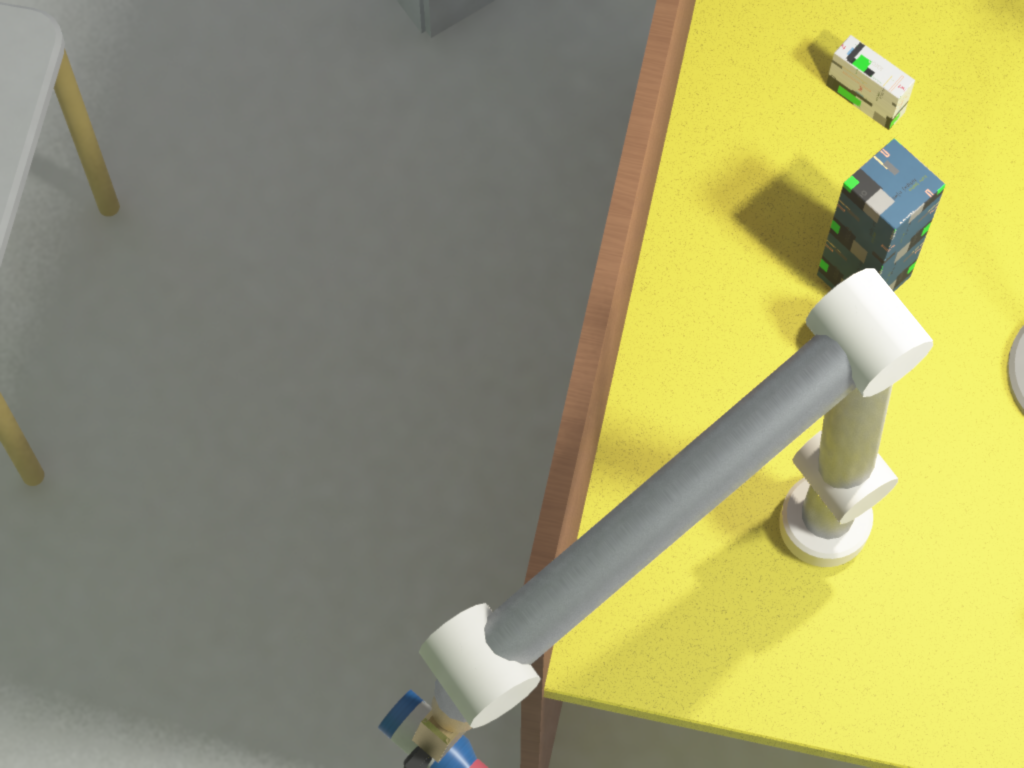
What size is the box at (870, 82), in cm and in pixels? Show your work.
Real size: about 9.1 cm
Opposite edges: (833, 56), (905, 108)
Size in pixels = sqrt((905 - 833)^2 + (108 - 56)^2) = 89 px
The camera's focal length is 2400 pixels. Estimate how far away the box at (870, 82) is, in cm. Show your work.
Distance from the camera = focal length * real size / size in pixels = 2400 * 9.1 / 89 = 245.4 cm
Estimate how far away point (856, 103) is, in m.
2.51
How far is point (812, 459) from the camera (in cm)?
217.7
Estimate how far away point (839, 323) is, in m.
1.81
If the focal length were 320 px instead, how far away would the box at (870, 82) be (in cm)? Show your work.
Distance from the camera = focal length * real size / size in pixels = 320 * 9.1 / 89 = 32.7 cm
